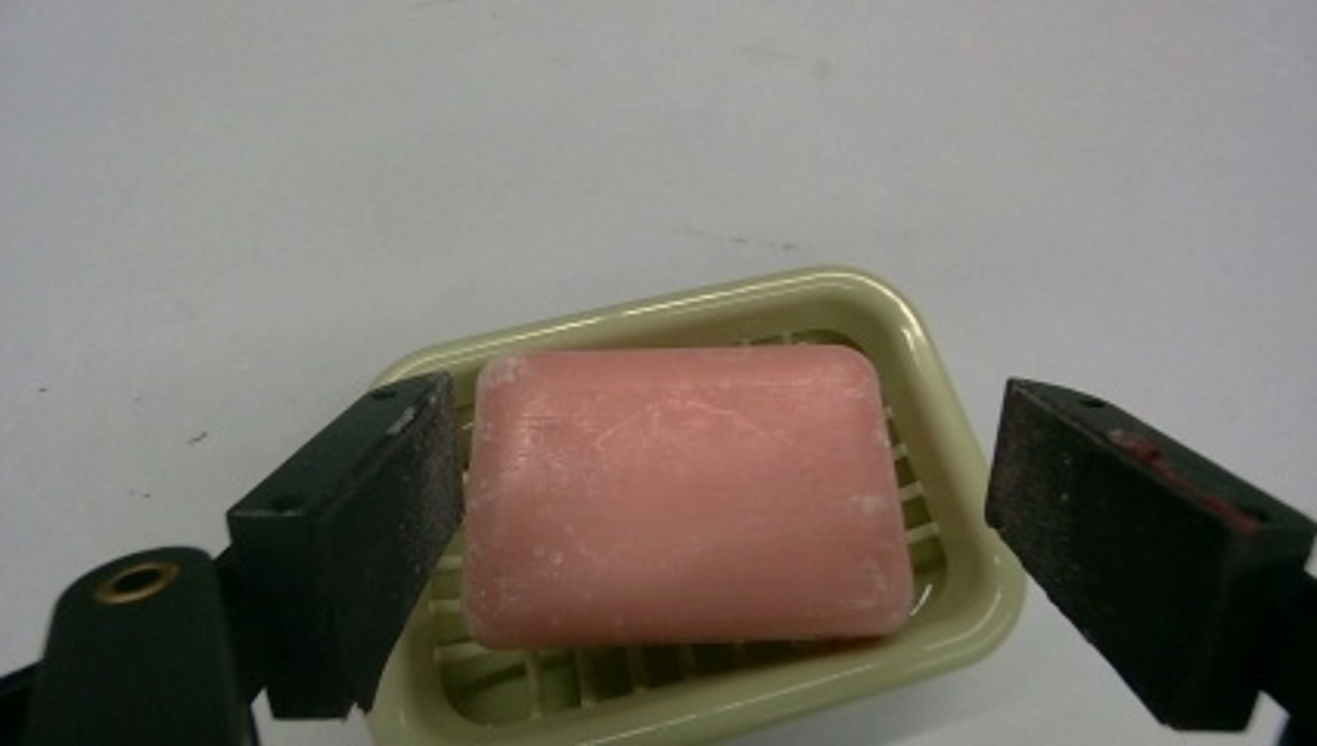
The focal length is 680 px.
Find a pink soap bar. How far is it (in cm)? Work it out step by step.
Position in the image: (684, 501)
Edge pixels: (681, 349), (689, 641)
Apparent span = √((689 − 681)² + (641 − 349)²) = 292 px
Real span ≈ 5.1 cm
Depth = focal length × real span / apparent span = 680 × 5.1 / 292 = 11.9 cm
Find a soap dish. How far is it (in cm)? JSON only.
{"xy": [464, 691], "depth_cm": 12.6}
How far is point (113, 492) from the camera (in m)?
0.16
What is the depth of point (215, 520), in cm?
15.7
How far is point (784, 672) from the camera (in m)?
0.12
